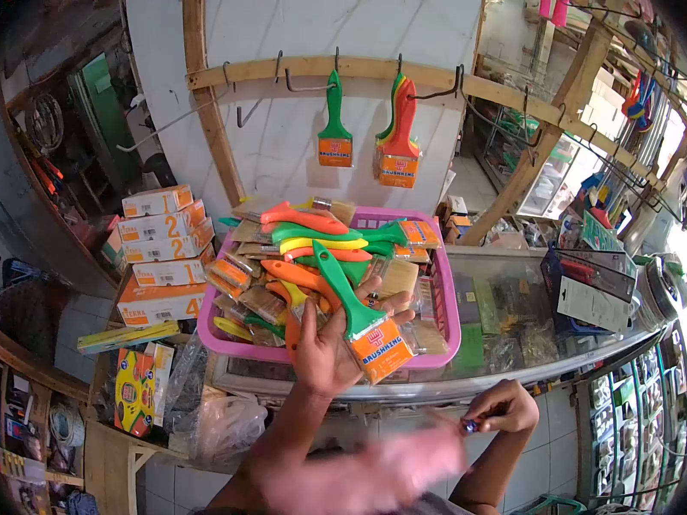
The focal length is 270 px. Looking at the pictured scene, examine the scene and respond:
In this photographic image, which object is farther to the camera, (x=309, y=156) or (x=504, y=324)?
(x=504, y=324)

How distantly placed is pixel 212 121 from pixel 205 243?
299 mm

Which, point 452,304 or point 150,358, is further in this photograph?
point 150,358

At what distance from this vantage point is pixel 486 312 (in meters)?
0.697

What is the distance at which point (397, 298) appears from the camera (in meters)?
0.323

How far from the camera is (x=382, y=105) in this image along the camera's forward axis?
447 mm

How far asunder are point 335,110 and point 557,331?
0.726 metres

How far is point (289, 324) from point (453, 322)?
250 mm

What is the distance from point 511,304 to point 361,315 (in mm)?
647

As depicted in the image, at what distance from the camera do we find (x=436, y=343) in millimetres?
353

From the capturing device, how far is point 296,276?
388 millimetres

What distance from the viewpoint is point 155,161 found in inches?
22.57

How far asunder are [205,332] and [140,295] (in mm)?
320

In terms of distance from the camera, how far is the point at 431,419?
0.889ft

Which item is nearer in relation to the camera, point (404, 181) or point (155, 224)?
point (404, 181)

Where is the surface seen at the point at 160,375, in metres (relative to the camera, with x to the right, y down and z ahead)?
(-0.426, 0.272, 0.461)

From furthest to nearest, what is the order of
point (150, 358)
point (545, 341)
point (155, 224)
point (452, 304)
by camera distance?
point (545, 341) → point (155, 224) → point (150, 358) → point (452, 304)

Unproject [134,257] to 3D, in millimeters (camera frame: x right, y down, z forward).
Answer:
(-535, -3, 521)

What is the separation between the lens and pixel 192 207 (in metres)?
0.561

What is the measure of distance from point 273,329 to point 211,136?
16.37 inches

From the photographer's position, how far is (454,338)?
0.363 meters

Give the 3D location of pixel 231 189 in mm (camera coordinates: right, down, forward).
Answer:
(-268, -165, 581)

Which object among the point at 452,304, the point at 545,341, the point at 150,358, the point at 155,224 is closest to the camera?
the point at 452,304
